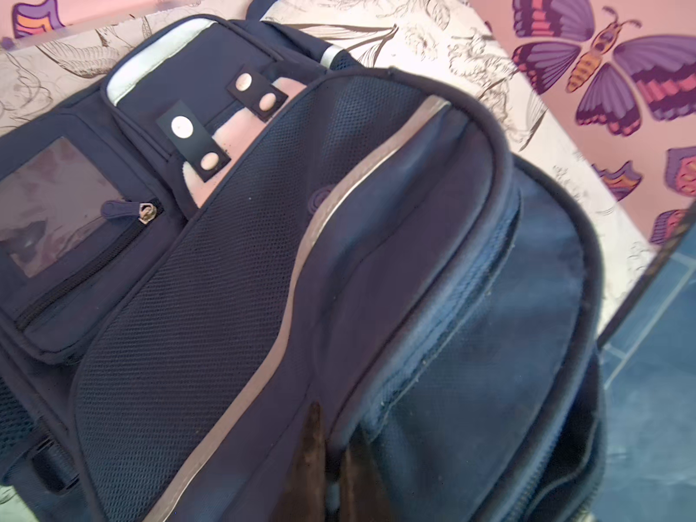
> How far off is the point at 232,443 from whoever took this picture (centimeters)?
About 13.0 centimeters
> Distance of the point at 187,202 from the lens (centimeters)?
About 22.0 centimeters
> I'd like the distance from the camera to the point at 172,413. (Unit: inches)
About 5.9 inches
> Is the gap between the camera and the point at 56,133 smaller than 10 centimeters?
Nope
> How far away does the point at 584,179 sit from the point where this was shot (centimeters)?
About 46.3 centimeters
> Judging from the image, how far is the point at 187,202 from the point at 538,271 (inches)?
About 9.0 inches
